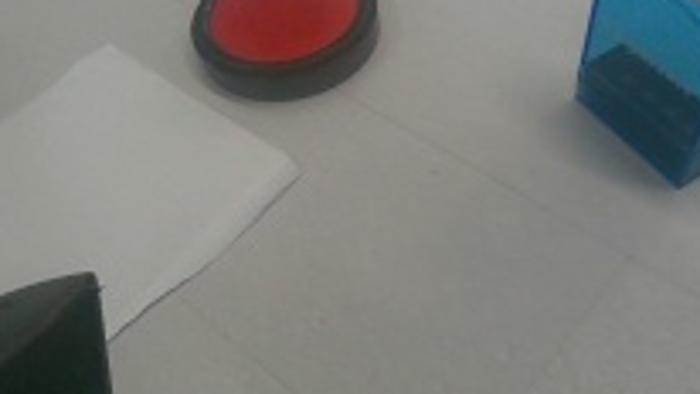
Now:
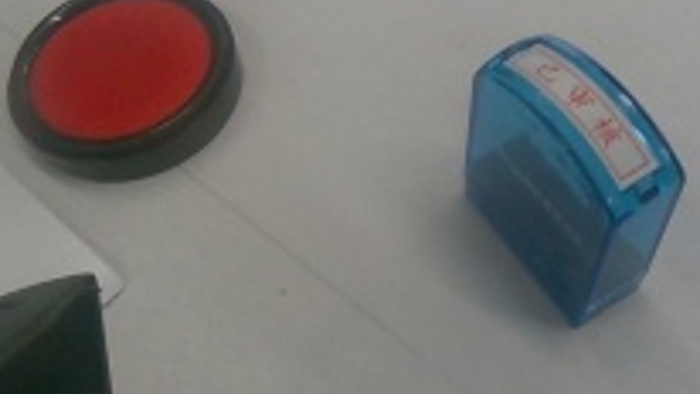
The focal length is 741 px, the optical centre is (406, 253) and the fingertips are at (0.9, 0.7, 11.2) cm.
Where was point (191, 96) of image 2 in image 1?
[345, 32]
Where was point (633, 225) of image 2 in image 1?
out of view
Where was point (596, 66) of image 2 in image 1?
out of view
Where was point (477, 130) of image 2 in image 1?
[595, 28]
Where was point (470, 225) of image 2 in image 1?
[582, 121]
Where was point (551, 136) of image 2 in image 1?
[670, 1]
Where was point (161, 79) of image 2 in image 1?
[319, 20]
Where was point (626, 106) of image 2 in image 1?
out of view
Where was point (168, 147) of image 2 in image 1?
[328, 69]
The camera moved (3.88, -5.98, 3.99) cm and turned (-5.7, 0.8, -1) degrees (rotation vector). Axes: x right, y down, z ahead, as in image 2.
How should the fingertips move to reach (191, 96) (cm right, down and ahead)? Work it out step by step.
Same point in image 1: (345, 32)
Lens distortion: small
Without the rotation = (345, 32) rotated by (5.7, -0.8, 1) degrees = (337, -53)
Parallax in y = -53 − 96 = -149 px
Pixels from centre = -53 − 253 = -306 px
Depth = (focal length × move down − pixels from centre × move ahead) ÷ parallax = (741 × (-5.98) − (-306) × 3.99) ÷ (-149) = (-4431.18 − (-1220.94)) ÷ (-149) = -3210.24 ÷ (-149) = 21.5 cm
Right of the camera = (x − centre x) × depth ÷ focal length = (191 − 406) × 21.5 ÷ 741 = -6.2 cm
Down from the camera = (y − centre y) × depth ÷ focal length = (96 − 253) × 21.5 ÷ 741 = -4.6 cm
From the fingertips = (right, down, depth) − fingertips = (-6.2, -4.6, 21.5) − (0.9, 0.7, 11.2) = (-7.1, -5.3, 10.3) cm
Between the fingers? no
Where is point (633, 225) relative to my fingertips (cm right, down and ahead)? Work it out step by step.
Same point in image 1: out of view, so can't triangulate
Depth ≈ 14.7 cm
Right of the camera = (x − centre x) × depth ÷ focal length = (633 − 406) × 14.7 ÷ 741 = 4.5 cm
Down from the camera = (y − centre y) × depth ÷ focal length = (225 − 253) × 14.7 ÷ 741 = -0.6 cm
From the fingertips = (right, down, depth) − fingertips = (4.5, -0.6, 14.7) − (0.9, 0.7, 11.2) = (3.6, -1.3, 3.5) cm
Between the fingers? no
